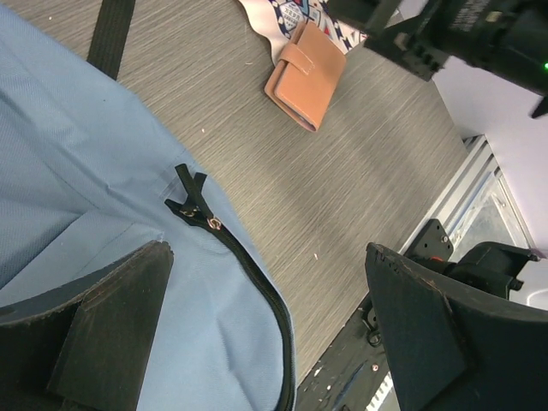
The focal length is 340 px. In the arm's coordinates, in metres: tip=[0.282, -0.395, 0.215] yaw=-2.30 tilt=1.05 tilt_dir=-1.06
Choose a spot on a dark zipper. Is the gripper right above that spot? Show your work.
Dark zipper: pixel (194, 211)
Where the gripper would land: (191, 244)
Error right in the picture ≈ 0.006 m
Error up in the picture ≈ 0.025 m
Picture right, in the arm's axes = (cos(yaw), sin(yaw)) = (cos(-2.30), sin(-2.30)) = (-0.666, -0.746)
Picture up, in the arm's axes = (-sin(yaw), cos(yaw)) = (0.746, -0.666)
Move = error right * picture right + error up * picture up = 0.006 * (-0.666, -0.746) + 0.025 * (0.746, -0.666) = (0.015, -0.021) m
Goal = tip + move = (0.282, -0.395) + (0.015, -0.021) = (0.297, -0.416) m
Distance to move = sqrt(0.015^2 + (-0.021)^2) = 0.026 m
Lined up (within 0.02 m)? 0.026 >= 0.02, so no
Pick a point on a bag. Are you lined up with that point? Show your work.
Bag: pixel (99, 183)
Where the gripper would land: (191, 244)
Error right in the picture ≈ -0.062 m
Error up in the picture ≈ 0.042 m
Picture right, in the arm's axes = (cos(yaw), sin(yaw)) = (cos(-2.30), sin(-2.30)) = (-0.666, -0.746)
Picture up, in the arm's axes = (-sin(yaw), cos(yaw)) = (0.746, -0.666)
Move = error right * picture right + error up * picture up = -0.062 * (-0.666, -0.746) + 0.042 * (0.746, -0.666) = (0.073, 0.018) m
Goal = tip + move = (0.282, -0.395) + (0.073, 0.018) = (0.355, -0.377) m
Distance to move = sqrt(0.073^2 + 0.018^2) = 0.075 m
Lined up (within 0.02 m)? 0.075 >= 0.02, so no
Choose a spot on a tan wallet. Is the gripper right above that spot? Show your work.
Tan wallet: pixel (301, 85)
Where the gripper would land: (191, 244)
Error right in the picture ≈ 0.134 m
Error up in the picture ≈ 0.172 m
Picture right, in the arm's axes = (cos(yaw), sin(yaw)) = (cos(-2.30), sin(-2.30)) = (-0.666, -0.746)
Picture up, in the arm's axes = (-sin(yaw), cos(yaw)) = (0.746, -0.666)
Move = error right * picture right + error up * picture up = 0.134 * (-0.666, -0.746) + 0.172 * (0.746, -0.666) = (0.039, -0.215) m
Goal = tip + move = (0.282, -0.395) + (0.039, -0.215) = (0.321, -0.610) m
Distance to move = sqrt(0.039^2 + (-0.215)^2) = 0.219 m
Lined up (within 0.02 m)? 0.219 >= 0.02, so no
